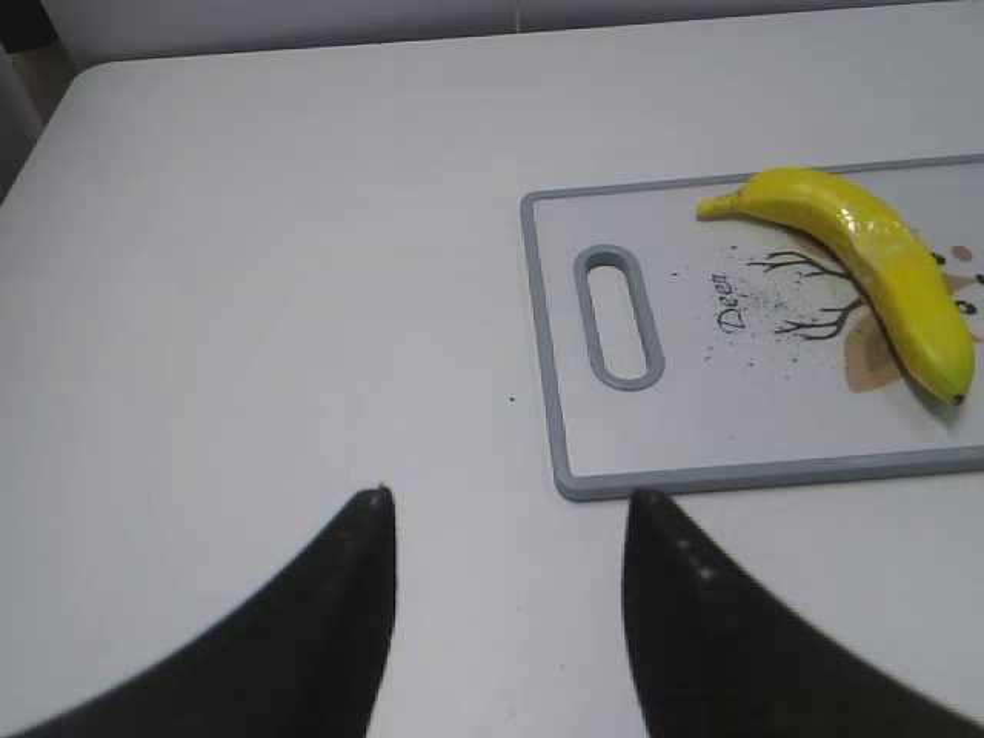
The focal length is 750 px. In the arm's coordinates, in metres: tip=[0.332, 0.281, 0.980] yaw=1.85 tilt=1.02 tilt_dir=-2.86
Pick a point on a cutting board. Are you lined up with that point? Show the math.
Cutting board: at (648, 463)
Going straight down, the gripper lands: below the picture
Offset right in the picture ~ 0.072 m
Offset up in the picture ~ 0.138 m
Picture right, in the arm's axes = (cos(yaw), sin(yaw)) = (cos(1.85), sin(1.85)) = (-0.276, 0.961)
Picture up, in the arm's axes = (-sin(yaw), cos(yaw)) = (-0.961, -0.276)
Move = offset right * picture right + offset up * picture up = 0.072 * (-0.276, 0.961) + 0.138 * (-0.961, -0.276) = (-0.152, 0.031) m
Target = tip + move = (0.332, 0.281) + (-0.152, 0.031) = (0.180, 0.312) m
Distance to move = sqrt((-0.152)**2 + 0.031**2) = 0.155 m
Lined up (within 0.02 m)? 0.155 >= 0.02, so no
